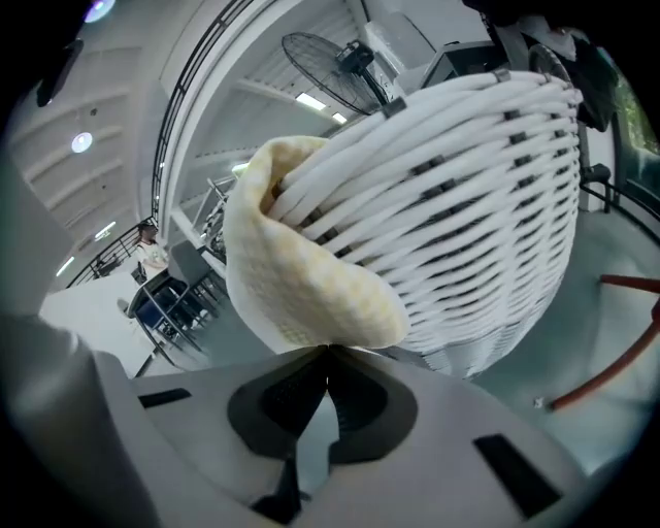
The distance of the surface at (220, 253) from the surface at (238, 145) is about 2.80 meters.
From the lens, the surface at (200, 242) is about 3.33 meters away.
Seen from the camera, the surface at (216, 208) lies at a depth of 2.52 meters.
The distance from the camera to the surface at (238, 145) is 3.06 meters.
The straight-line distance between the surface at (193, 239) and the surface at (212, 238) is 0.79 meters.
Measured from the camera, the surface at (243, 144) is 3.15 meters away.
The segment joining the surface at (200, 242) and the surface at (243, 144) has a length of 2.80 meters.
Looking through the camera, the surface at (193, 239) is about 3.22 meters away.
